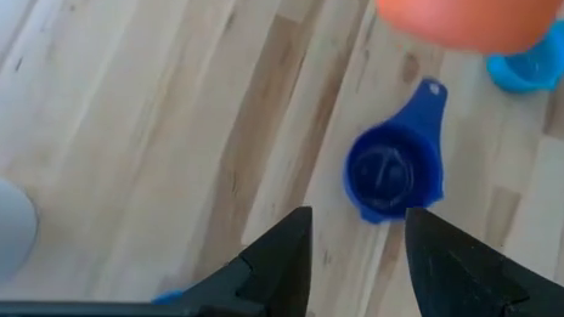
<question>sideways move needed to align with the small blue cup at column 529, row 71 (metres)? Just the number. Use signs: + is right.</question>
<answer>0.202</answer>
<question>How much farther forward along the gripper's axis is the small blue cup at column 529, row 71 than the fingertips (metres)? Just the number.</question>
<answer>0.326</answer>
